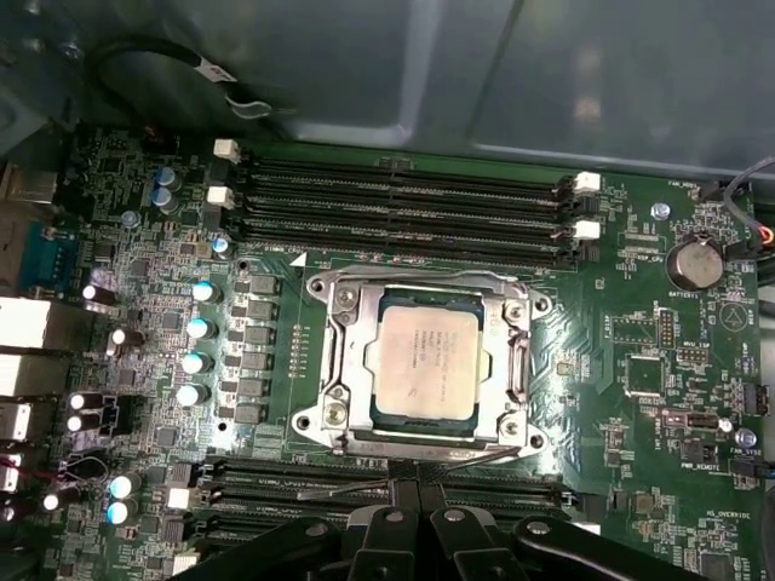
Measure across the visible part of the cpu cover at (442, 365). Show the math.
Real size ≈ 8.3 cm
Opposite edges: (322, 359), (529, 370)
Size in pixels = sqrt((529 - 322)^2 + (370 - 359)^2) = 207 px
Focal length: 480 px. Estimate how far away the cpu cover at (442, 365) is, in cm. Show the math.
Depth = focal length * real size / size in pixels = 480 * 8.3 / 207 = 19.2 cm
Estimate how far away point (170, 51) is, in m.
0.155
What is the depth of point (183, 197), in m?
0.204
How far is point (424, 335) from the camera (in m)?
0.190
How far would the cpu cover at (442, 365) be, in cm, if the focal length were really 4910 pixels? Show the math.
Depth = focal length * real size / size in pixels = 4910 * 8.3 / 207 = 196.9 cm
